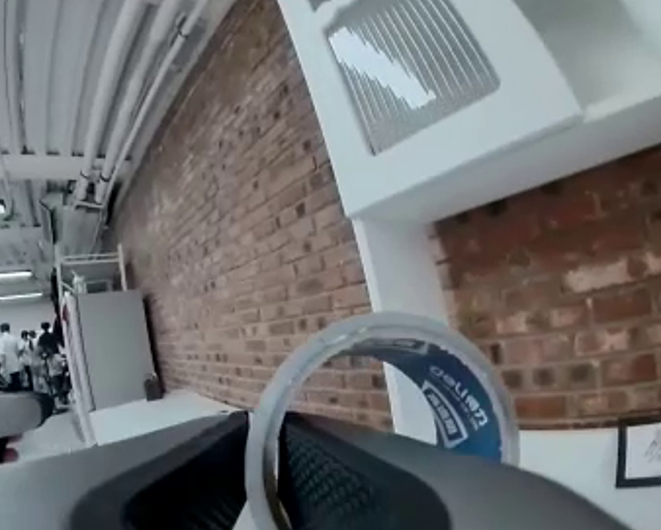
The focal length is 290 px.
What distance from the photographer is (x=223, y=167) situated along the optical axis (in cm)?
125.8

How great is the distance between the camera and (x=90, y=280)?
245.4cm

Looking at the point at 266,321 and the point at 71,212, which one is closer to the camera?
the point at 266,321

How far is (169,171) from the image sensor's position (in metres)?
1.703

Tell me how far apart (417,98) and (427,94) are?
0.013m

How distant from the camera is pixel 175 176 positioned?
5.397ft

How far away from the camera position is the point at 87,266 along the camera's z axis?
7.330 feet

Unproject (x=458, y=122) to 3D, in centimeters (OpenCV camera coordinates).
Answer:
(15.3, -16.3, 32.6)

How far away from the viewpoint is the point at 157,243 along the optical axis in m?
1.901

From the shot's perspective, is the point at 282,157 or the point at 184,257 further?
the point at 184,257

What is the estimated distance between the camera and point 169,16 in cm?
104.0

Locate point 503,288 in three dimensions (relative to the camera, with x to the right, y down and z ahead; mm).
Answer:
(372, 48, 615)

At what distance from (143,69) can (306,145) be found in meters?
1.230

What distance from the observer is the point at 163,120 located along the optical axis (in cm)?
175.4

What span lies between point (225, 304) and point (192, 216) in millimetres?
567

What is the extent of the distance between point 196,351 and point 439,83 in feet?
5.590

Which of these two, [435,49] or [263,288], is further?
[263,288]

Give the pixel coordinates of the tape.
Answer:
(472, 405)
